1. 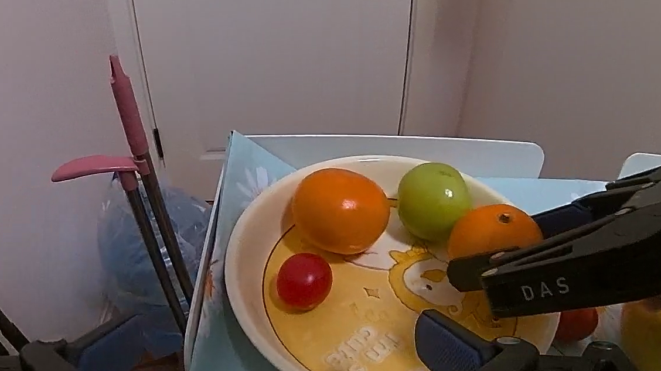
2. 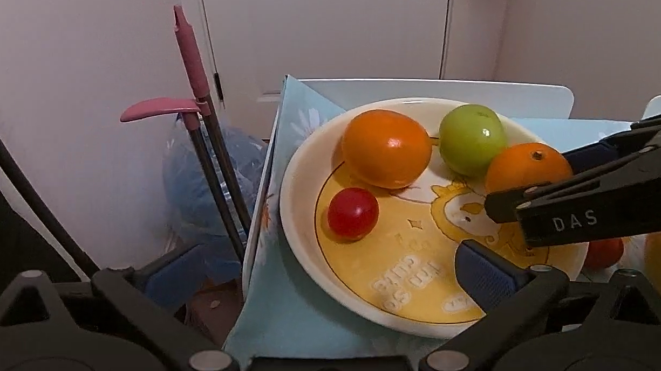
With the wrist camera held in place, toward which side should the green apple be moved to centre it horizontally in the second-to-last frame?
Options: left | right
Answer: left
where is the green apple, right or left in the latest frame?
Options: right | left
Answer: right
